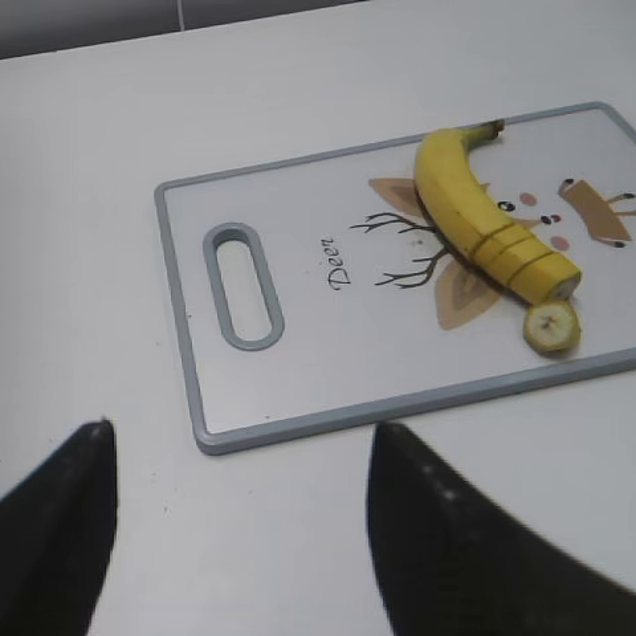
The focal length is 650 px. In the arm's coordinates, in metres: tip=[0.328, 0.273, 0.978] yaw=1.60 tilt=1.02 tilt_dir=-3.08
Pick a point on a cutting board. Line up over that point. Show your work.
Cutting board: at (382, 330)
Going straight down, the gripper lands: below the picture
Gap right in the picture ~ 0.080 m
Gap up in the picture ~ 0.173 m
Picture right, in the arm's axes = (cos(yaw), sin(yaw)) = (cos(1.60), sin(1.60)) = (-0.029, 1.000)
Picture up, in the arm's axes = (-sin(yaw), cos(yaw)) = (-1.000, -0.029)
Move = gap right * picture right + gap up * picture up = 0.080 * (-0.029, 1.000) + 0.173 * (-1.000, -0.029) = (-0.175, 0.075) m
Goal = tip + move = (0.328, 0.273) + (-0.175, 0.075) = (0.153, 0.348) m
Distance to move = sqrt((-0.175)**2 + 0.075**2) = 0.190 m
Lined up to begin with (within 0.02 m)? 0.190 >= 0.02, so no
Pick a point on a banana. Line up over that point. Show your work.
Banana: at (480, 231)
Going straight down, the gripper lands: below the picture
Gap right in the picture ~ 0.141 m
Gap up in the picture ~ 0.224 m
Picture right, in the arm's axes = (cos(yaw), sin(yaw)) = (cos(1.60), sin(1.60)) = (-0.029, 1.000)
Picture up, in the arm's axes = (-sin(yaw), cos(yaw)) = (-1.000, -0.029)
Move = gap right * picture right + gap up * picture up = 0.141 * (-0.029, 1.000) + 0.224 * (-1.000, -0.029) = (-0.228, 0.135) m
Goal = tip + move = (0.328, 0.273) + (-0.228, 0.135) = (0.100, 0.408) m
Distance to move = sqrt((-0.228)**2 + 0.135**2) = 0.265 m
Lined up to begin with (within 0.02 m)? 0.265 >= 0.02, so no
